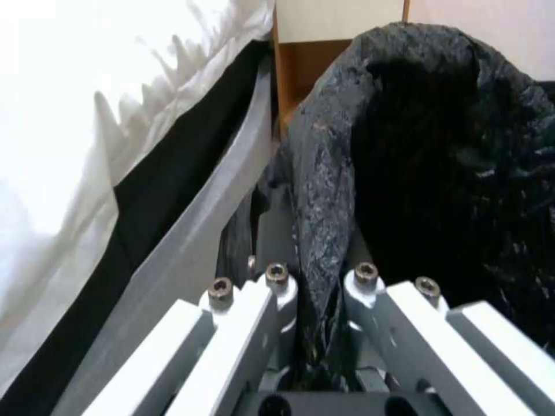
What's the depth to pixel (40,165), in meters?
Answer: 0.21 meters.
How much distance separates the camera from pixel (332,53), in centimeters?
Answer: 115 centimeters.
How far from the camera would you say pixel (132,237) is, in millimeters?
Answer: 425 millimeters.
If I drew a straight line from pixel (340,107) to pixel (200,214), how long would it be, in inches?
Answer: 19 inches.
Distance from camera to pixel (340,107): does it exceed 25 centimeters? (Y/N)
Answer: N.
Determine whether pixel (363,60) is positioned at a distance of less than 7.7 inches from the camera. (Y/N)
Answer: Y.
